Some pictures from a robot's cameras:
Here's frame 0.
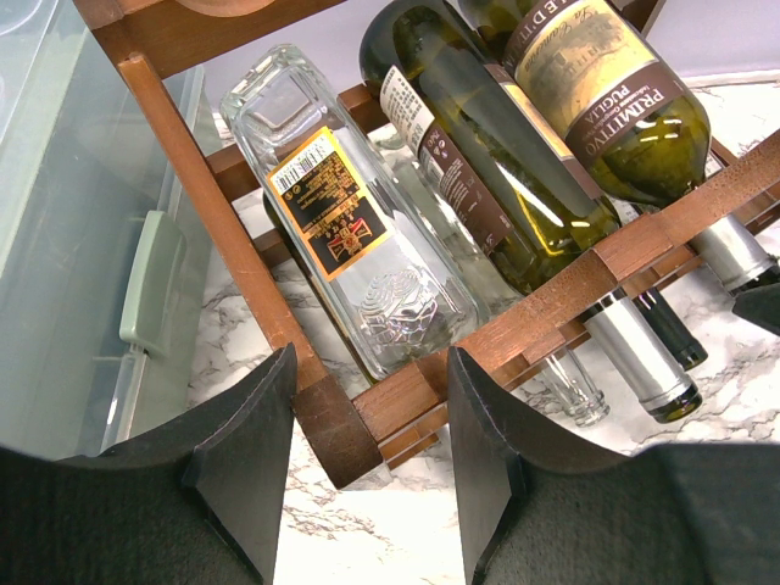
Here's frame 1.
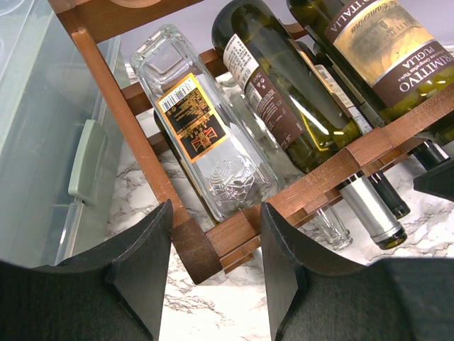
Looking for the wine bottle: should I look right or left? Right
